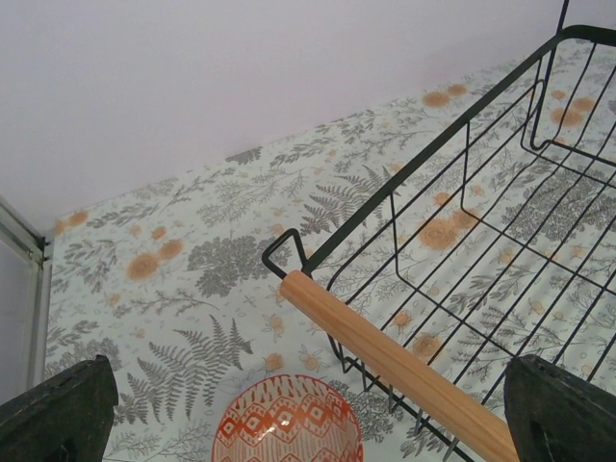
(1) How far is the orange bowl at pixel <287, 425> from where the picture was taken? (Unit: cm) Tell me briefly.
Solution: Roughly 36.8 cm from the viewpoint.
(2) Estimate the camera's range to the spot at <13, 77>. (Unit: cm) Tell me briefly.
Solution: Somewhere near 45.4 cm.
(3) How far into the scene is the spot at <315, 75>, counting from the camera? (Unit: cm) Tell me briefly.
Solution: 58.6 cm, roughly.
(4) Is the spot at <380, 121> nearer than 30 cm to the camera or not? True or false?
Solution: false
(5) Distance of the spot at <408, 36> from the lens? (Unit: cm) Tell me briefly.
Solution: 59.2 cm.
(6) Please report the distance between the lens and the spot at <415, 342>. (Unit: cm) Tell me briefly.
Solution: About 41.4 cm.
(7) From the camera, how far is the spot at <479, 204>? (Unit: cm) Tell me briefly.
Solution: 51.0 cm.
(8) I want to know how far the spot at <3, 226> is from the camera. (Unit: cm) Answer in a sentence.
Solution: I'd say 55.1 cm.
